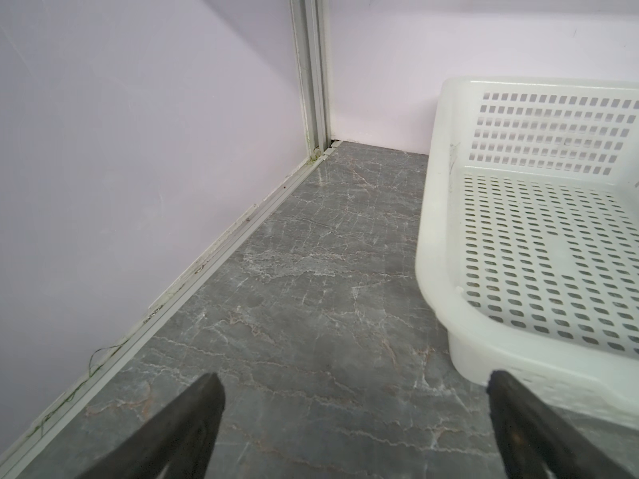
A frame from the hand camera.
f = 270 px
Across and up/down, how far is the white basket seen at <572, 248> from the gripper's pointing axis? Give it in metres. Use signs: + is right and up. [0.218, -0.039]
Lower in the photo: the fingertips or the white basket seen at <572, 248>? the fingertips
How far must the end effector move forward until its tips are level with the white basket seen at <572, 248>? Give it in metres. 0.164
